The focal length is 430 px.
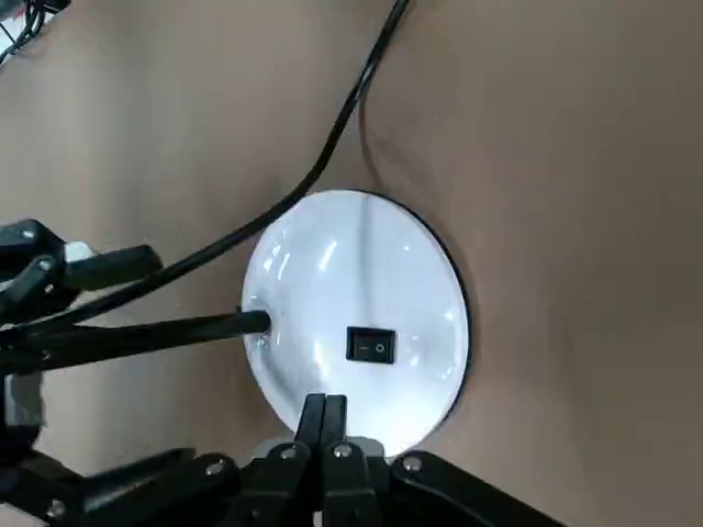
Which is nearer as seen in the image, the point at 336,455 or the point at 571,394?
the point at 336,455

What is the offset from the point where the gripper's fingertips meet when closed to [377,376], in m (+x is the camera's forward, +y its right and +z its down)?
(0.046, 0.020, -0.002)

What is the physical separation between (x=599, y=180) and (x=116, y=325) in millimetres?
369

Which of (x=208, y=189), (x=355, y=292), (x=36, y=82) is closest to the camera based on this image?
(x=355, y=292)

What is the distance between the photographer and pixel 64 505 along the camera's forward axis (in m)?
0.157

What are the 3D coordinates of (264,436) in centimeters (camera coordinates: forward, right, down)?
(26.2, -5.5, 10.6)

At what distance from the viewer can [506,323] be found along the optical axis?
0.576ft

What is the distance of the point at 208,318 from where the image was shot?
0.203 m

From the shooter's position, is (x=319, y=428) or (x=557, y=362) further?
(x=557, y=362)

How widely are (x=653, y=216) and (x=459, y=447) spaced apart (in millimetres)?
121

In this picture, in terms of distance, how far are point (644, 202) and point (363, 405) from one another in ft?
0.476

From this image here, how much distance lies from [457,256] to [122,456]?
34.9 cm

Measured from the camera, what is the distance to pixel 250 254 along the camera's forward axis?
0.265m

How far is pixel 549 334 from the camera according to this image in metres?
0.166

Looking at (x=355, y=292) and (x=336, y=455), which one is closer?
(x=336, y=455)

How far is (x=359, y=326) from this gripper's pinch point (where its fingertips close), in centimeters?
5.3

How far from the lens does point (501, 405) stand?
0.177 m

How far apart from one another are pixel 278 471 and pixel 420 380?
0.100 meters

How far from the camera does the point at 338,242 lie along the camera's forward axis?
0.212 metres

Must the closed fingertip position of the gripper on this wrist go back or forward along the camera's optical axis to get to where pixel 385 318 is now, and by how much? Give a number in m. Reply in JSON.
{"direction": "forward", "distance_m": 0.043}

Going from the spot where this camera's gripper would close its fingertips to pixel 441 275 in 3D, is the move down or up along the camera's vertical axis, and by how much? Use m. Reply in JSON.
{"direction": "up", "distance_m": 0.050}

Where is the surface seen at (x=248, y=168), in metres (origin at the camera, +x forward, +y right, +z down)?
(0.264, -0.065, -0.060)

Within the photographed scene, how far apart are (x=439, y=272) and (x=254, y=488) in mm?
119

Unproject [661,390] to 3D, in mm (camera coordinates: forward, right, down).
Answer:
(146, 107, 43)

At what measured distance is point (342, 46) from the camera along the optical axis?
0.221 m

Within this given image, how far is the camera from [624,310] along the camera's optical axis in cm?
15.1

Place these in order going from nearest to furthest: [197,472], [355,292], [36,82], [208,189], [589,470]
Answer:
[197,472] → [589,470] → [355,292] → [208,189] → [36,82]
